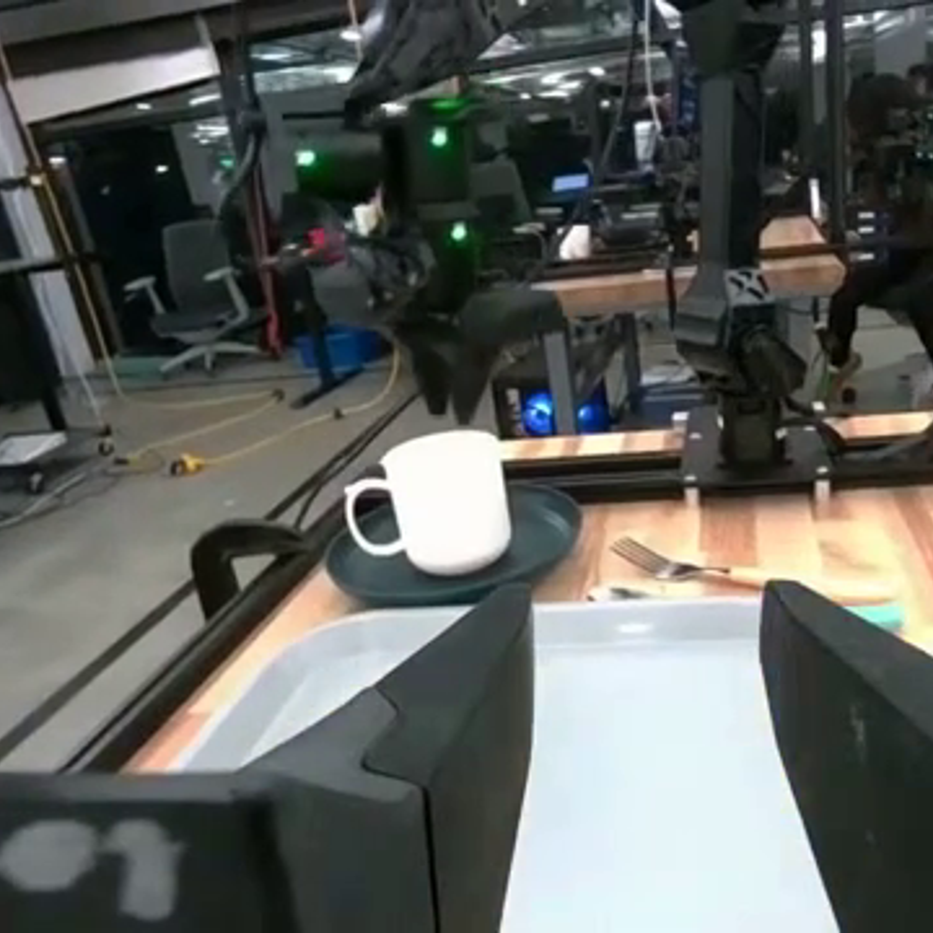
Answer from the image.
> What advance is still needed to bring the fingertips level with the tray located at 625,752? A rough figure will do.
Around 261 mm forward.
